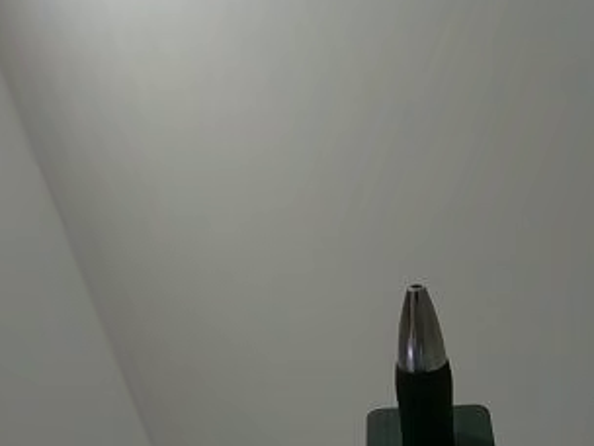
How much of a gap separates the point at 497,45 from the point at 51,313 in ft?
2.154

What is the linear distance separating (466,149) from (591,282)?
9.5cm

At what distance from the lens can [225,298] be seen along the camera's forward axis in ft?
2.133

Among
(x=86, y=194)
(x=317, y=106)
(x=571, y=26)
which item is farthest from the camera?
(x=86, y=194)

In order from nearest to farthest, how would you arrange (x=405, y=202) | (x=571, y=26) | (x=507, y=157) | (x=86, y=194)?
(x=571, y=26) < (x=507, y=157) < (x=405, y=202) < (x=86, y=194)

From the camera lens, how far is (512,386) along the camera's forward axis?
39.6 centimetres

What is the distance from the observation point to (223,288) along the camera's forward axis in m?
0.648

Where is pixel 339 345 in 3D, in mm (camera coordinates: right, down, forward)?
(30, 83, 528)

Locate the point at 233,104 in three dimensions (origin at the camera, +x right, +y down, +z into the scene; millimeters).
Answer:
(-44, -86, 567)

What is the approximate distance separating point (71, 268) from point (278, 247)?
41.4cm

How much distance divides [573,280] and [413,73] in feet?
0.462

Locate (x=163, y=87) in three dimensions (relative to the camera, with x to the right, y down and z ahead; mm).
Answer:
(-108, -112, 650)

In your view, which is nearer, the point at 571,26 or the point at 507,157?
the point at 571,26

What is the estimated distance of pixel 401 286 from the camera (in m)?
0.456

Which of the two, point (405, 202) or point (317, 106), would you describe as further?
point (317, 106)

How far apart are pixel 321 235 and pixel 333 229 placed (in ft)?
0.049

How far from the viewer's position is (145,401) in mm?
861

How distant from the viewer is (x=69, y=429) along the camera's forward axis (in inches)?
33.63

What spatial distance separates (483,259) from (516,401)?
78 mm

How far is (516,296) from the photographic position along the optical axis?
1.245ft

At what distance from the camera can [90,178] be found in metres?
0.823

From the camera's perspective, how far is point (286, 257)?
0.558 metres

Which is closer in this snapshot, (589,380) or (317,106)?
(589,380)
